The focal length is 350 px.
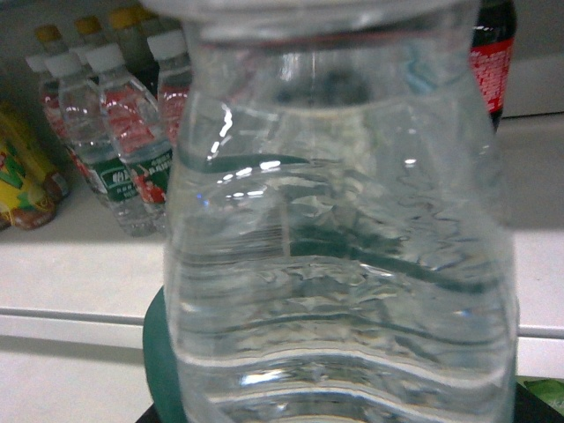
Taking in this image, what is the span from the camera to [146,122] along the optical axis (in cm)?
35.4

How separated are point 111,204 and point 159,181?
0.311 ft

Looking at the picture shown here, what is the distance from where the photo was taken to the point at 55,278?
0.428m

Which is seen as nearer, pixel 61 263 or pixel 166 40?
pixel 166 40

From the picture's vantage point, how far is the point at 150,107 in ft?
1.156

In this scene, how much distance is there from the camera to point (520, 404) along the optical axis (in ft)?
0.246

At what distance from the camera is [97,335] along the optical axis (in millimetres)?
368

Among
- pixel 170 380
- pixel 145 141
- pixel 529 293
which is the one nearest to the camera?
pixel 170 380

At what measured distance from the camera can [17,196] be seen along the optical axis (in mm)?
499

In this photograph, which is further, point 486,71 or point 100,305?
point 100,305

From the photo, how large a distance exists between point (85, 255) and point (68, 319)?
0.340 ft

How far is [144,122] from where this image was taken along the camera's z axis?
352mm

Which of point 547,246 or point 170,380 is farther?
point 547,246

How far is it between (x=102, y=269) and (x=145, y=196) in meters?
0.111

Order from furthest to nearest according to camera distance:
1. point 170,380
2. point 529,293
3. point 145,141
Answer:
point 145,141 > point 529,293 > point 170,380

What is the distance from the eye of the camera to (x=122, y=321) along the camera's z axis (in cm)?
36.0

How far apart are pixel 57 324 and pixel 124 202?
15.2 centimetres

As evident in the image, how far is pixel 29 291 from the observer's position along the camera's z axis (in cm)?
41.9

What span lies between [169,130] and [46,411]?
0.539 m

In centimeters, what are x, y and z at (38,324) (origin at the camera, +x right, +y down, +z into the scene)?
(-27.8, 11.7, 38.7)

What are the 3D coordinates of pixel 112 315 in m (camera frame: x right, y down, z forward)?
(-0.182, 0.098, 0.361)

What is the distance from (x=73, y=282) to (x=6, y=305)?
3.03 inches

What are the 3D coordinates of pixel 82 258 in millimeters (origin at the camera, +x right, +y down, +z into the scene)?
(-266, 50, 450)
